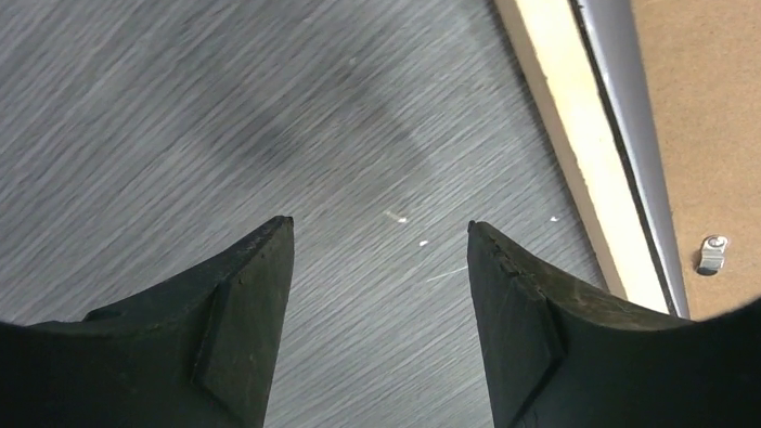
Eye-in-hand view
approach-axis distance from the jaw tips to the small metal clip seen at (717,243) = 2.9 cm
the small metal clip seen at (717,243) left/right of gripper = Right
